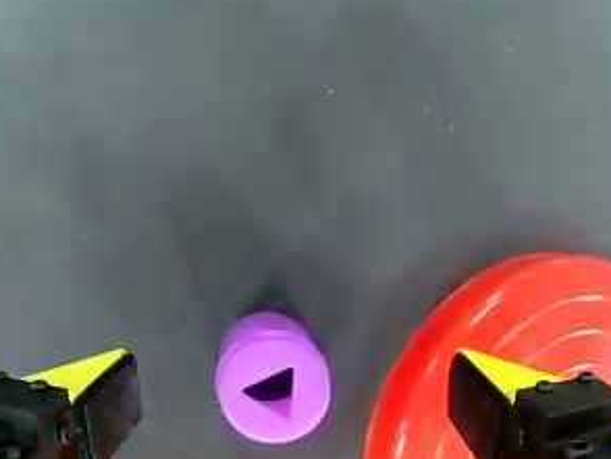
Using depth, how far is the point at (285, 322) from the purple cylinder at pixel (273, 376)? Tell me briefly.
The distance from the point at (285, 322) to the purple cylinder at pixel (273, 376) is 2.9cm.

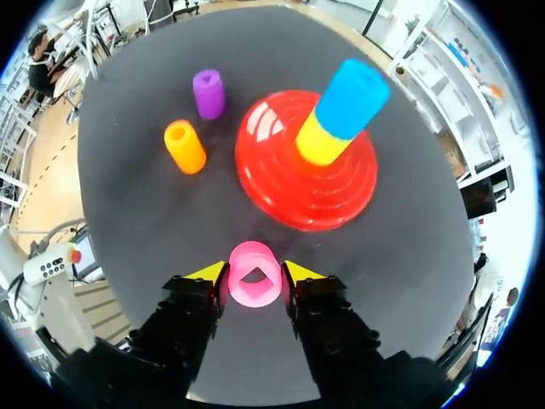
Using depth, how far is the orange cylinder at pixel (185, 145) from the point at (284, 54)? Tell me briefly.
The distance from the orange cylinder at pixel (185, 145) to the point at (284, 54) is 26.5cm.

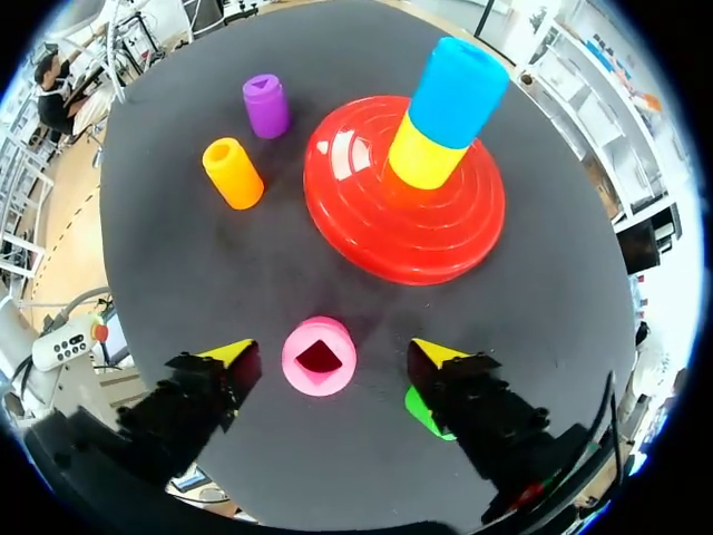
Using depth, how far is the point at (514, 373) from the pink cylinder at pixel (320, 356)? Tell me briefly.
The distance from the point at (514, 373) to the pink cylinder at pixel (320, 356) is 17.8cm.

